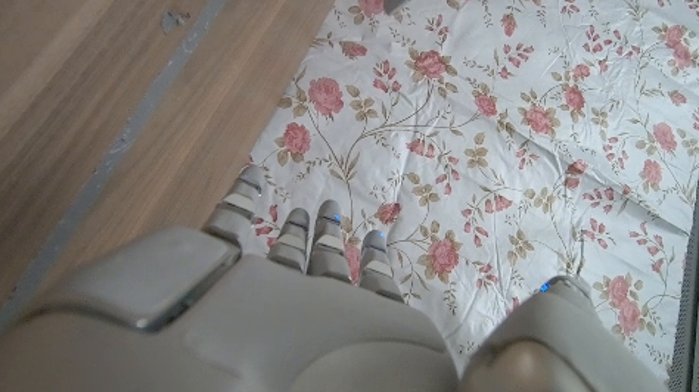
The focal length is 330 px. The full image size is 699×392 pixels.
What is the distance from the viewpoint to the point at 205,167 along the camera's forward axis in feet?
1.296

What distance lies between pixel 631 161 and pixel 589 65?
0.209 m

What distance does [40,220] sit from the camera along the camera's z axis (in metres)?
0.209

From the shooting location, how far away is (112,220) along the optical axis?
10.84 inches

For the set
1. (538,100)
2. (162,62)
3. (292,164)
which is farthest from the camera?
(538,100)

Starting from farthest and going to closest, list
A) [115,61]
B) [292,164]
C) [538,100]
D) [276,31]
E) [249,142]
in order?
[538,100] > [292,164] > [249,142] > [276,31] > [115,61]

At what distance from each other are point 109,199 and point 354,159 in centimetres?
37.4

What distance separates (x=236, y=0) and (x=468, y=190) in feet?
1.535

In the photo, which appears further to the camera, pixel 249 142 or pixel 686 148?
pixel 686 148

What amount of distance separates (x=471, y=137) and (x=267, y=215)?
1.295 ft

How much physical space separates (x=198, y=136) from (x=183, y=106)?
0.051 m

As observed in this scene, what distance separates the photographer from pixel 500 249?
0.584m

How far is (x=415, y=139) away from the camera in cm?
60.0

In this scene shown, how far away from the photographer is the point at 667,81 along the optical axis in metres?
0.705

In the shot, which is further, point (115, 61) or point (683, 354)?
point (683, 354)

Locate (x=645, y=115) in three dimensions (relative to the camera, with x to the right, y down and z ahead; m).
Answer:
(0.646, -0.162, 0.679)

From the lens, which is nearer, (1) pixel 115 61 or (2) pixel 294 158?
(1) pixel 115 61

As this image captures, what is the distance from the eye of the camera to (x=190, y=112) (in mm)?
317

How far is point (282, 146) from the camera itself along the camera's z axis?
556 millimetres

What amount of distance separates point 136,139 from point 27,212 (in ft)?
0.269

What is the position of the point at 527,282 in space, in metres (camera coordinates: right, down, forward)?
(0.323, 0.145, 0.572)

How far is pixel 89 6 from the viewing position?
181 mm

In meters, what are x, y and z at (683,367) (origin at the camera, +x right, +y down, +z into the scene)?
(1.200, 0.570, 1.094)
